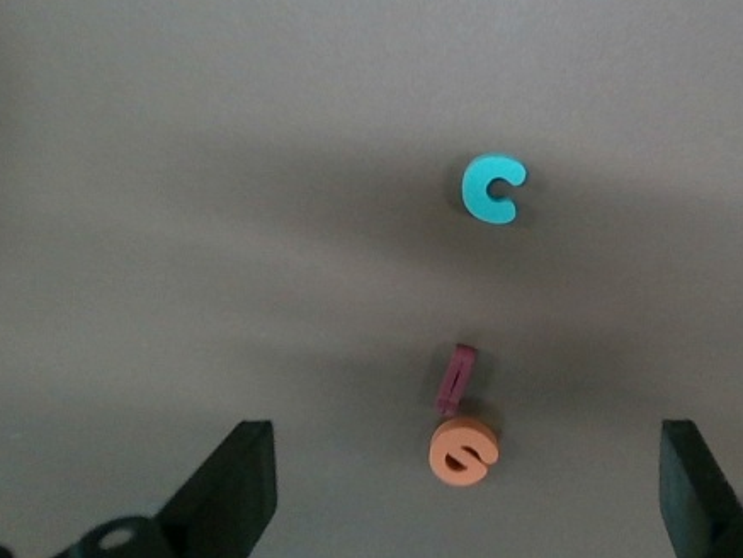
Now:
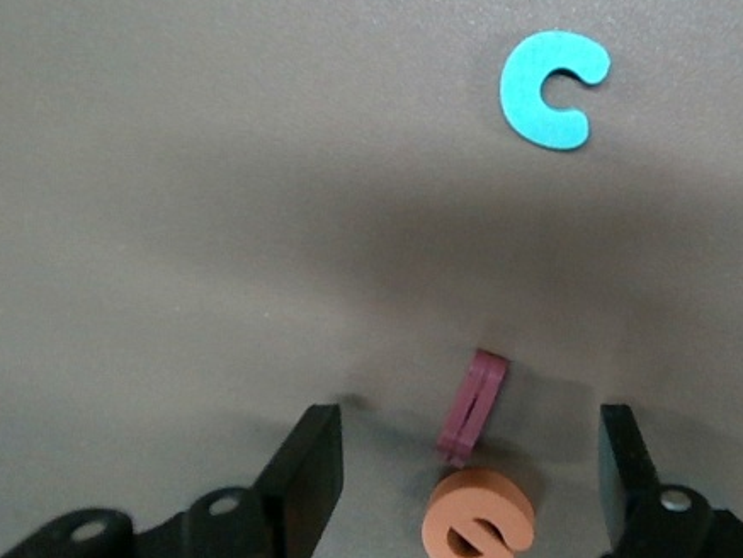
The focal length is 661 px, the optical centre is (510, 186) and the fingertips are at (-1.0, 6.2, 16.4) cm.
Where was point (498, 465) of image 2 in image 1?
[474, 413]
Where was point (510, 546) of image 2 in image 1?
[484, 462]
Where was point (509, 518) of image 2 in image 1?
[483, 444]
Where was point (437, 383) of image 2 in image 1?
[423, 343]
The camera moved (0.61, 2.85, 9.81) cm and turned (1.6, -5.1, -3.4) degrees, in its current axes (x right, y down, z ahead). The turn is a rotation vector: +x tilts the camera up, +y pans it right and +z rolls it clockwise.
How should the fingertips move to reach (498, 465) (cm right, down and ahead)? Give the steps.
Same point in image 1: (474, 413)
Lens distortion: small
Corrected for the turn = (474, 413) rotated by (-1.6, 5.1, 3.4) degrees = (519, 433)
Shift in y = 433 - 465 = -32 px
Pixels from centre = 433 - 186 = 247 px
Depth = (focal length * move down - pixels from centre * move ahead) / shift = (661 * 2.85 - 247 * 9.81) / (-32) = (1883.85 - 2423.07) / (-32) = -539.22 / (-32) = 16.9 cm
Right of the camera = (x - centre x) * depth / focal length = (498 - 510) * 16.9 / 661 = -0.3 cm
Down from the camera = (y - centre y) * depth / focal length = (465 - 186) * 16.9 / 661 = 7.1 cm
Offset = (right, down, depth) - fingertips = (-0.3, 7.1, 16.9) - (-1.0, 6.2, 16.4) = (0.7, 0.9, 0.5) cm
Is that point where the fingertips would close? maybe
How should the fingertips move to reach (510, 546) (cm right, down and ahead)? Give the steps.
Same point in image 1: (484, 462)
Lens distortion: small
Corrected for the turn = (484, 462) rotated by (-1.6, 5.1, 3.4) degrees = (526, 483)
Shift in y = 483 - 546 = -63 px
Pixels from centre = 483 - 186 = 297 px
Depth = (focal length * move down - pixels from centre * move ahead) / shift = (661 * 2.85 - 297 * 9.81) / (-63) = (1883.85 - 2913.57) / (-63) = -1029.72 / (-63) = 16.3 cm
Right of the camera = (x - centre x) * depth / focal length = (510 - 510) * 16.3 / 661 = 0.0 cm
Down from the camera = (y - centre y) * depth / focal length = (546 - 186) * 16.3 / 661 = 8.9 cm
Offset = (right, down, depth) - fingertips = (0.0, 8.9, 16.3) - (-1.0, 6.2, 16.4) = (1.0, 2.7, -0.1) cm
Is that point where the fingertips would close? no
